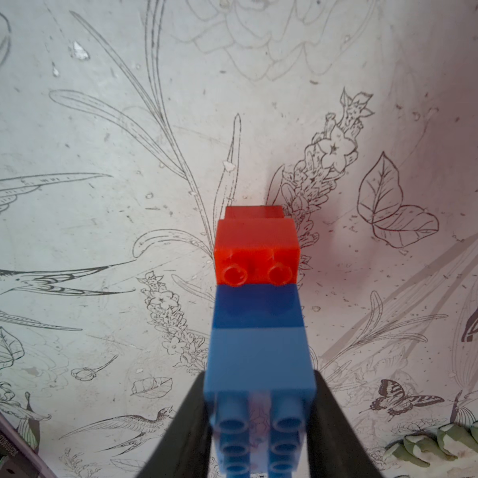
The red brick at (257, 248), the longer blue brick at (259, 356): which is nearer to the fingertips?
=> That would be the longer blue brick.
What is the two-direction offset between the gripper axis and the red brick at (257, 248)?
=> Go 0.1 cm left and 3.9 cm up.
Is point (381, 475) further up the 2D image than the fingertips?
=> No.
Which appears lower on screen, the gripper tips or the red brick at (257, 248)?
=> The gripper tips are lower in the shot.
